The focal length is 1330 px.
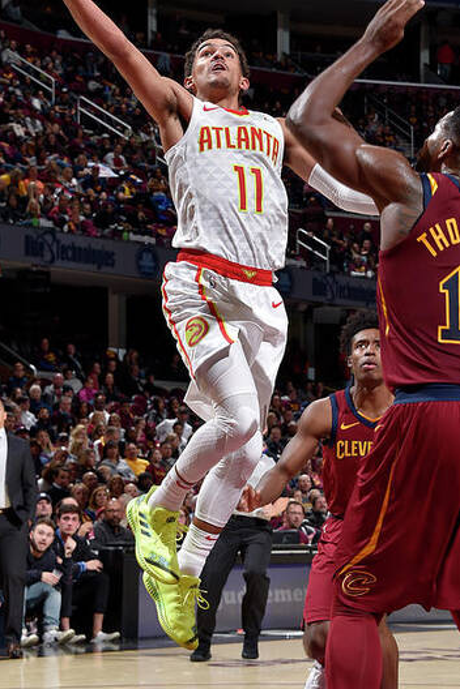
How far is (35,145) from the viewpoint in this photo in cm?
2412

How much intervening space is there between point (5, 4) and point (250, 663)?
71.6ft

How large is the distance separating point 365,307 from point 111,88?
287 inches

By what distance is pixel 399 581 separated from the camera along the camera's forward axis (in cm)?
454

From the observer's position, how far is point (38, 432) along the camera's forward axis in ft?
55.3

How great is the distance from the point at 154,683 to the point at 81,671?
2.86 ft

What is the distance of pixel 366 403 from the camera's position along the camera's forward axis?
6.78 m

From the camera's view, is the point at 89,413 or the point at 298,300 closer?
the point at 89,413

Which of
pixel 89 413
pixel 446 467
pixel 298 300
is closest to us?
pixel 446 467

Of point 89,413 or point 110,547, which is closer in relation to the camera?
point 110,547

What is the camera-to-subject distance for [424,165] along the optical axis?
4.94m

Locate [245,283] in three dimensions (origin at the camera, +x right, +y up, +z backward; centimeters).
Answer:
(7, 27, -590)

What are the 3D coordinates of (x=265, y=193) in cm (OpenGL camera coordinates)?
(16, 68, -595)

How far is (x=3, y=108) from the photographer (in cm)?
2443

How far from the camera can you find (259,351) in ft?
19.8

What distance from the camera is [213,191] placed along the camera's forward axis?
5.86 m

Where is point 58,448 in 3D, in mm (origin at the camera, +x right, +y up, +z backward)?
(-2073, -1252, -16114)

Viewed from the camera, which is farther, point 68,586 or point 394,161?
point 68,586

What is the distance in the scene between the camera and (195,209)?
19.5ft

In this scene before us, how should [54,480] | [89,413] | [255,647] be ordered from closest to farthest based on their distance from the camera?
[255,647] → [54,480] → [89,413]

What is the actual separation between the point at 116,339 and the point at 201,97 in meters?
22.7

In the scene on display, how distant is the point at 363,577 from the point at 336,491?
222 centimetres

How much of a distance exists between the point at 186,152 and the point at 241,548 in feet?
19.9
